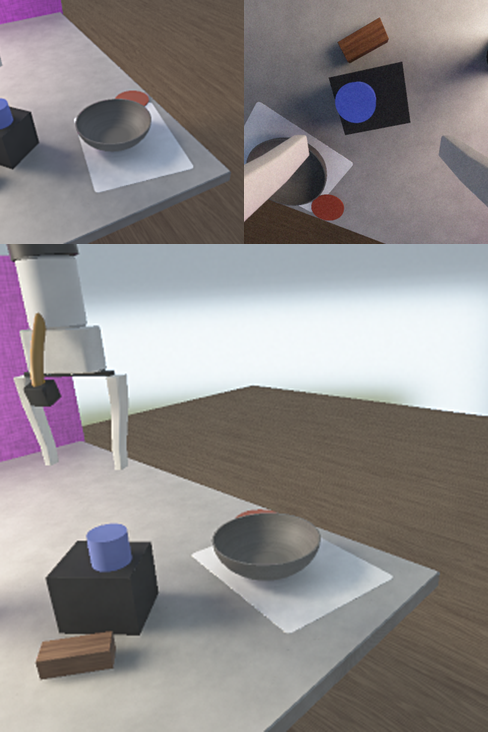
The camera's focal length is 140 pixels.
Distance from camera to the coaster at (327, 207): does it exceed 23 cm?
Yes.
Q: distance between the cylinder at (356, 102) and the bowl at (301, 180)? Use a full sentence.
The distance from the cylinder at (356, 102) to the bowl at (301, 180) is 31.5 cm.
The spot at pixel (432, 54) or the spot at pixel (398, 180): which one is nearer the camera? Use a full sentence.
Comparing the spot at pixel (432, 54) with the spot at pixel (398, 180), the nearer to the camera is the spot at pixel (432, 54).
